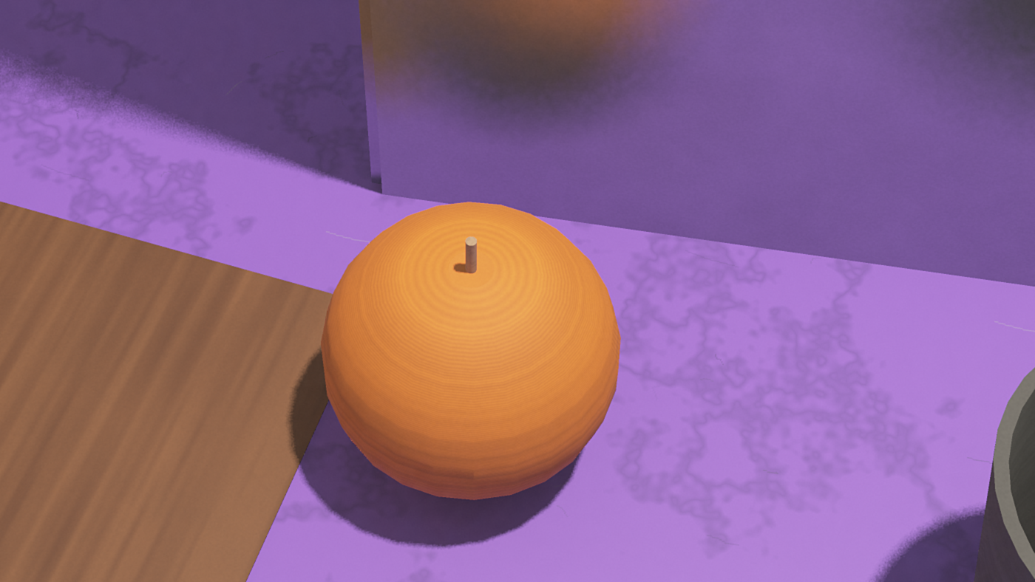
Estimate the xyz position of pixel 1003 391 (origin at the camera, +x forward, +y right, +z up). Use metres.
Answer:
(0.453, 0.124, -0.025)

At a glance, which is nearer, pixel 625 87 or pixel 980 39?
pixel 980 39

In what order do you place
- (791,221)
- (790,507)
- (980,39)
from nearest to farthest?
(980,39), (790,507), (791,221)

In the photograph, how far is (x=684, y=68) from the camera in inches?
16.82

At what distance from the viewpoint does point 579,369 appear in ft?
1.291

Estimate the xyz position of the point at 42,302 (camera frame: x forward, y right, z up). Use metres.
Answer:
(0.462, -0.123, -0.003)

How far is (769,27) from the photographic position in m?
0.412

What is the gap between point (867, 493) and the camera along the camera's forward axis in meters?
0.434

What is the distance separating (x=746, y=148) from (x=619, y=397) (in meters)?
0.070

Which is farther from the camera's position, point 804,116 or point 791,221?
point 791,221

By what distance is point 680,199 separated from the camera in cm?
46.7

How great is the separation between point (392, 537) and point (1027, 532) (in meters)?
0.147

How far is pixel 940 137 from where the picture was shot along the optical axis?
1.418 feet

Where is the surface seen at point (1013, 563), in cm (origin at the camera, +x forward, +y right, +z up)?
(34.0, 9.5, -5.2)

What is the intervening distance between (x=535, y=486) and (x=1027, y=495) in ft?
0.380

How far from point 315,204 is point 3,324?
0.088 metres

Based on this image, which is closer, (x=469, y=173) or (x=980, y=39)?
(x=980, y=39)

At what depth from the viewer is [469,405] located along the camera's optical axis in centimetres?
38.5

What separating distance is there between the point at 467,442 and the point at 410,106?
10.5 cm

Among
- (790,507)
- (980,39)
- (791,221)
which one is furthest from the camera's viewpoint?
(791,221)

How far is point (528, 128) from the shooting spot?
0.454 metres

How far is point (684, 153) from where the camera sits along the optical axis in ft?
1.483

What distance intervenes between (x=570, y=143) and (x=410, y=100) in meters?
0.042
